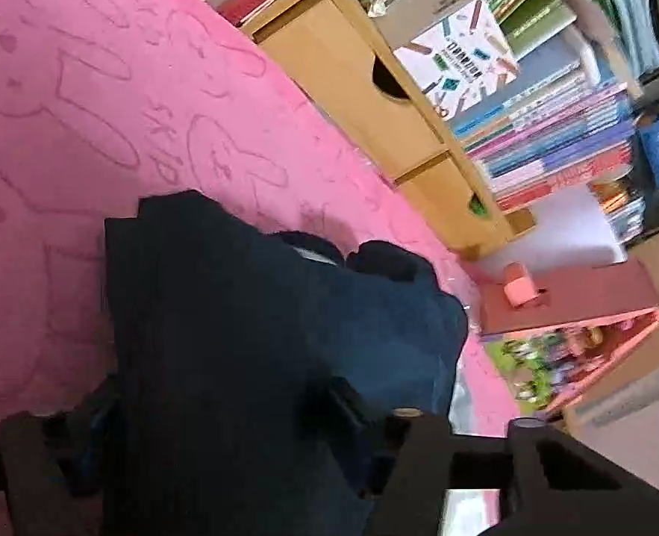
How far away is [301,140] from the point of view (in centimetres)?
39.5

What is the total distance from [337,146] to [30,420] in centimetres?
40.5

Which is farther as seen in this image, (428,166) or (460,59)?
(428,166)

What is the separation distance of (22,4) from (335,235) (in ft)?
0.79

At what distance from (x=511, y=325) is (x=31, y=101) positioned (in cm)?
57.9

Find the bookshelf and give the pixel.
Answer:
(495, 19)

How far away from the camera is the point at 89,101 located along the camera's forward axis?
20.3 centimetres

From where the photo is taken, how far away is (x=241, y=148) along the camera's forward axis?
0.31 metres

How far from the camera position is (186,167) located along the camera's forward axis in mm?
248

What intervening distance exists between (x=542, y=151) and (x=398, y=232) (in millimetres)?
284

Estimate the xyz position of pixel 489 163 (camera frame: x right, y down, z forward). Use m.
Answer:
(0.201, -0.126, 0.663)

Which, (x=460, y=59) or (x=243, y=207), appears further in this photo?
(x=460, y=59)

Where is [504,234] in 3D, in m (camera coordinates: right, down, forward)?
(0.237, -0.043, 0.722)

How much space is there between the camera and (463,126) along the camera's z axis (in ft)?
1.89

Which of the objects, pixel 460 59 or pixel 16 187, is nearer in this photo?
pixel 16 187

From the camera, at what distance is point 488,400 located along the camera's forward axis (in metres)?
0.57

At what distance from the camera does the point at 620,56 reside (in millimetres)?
565

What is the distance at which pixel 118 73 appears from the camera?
0.759ft
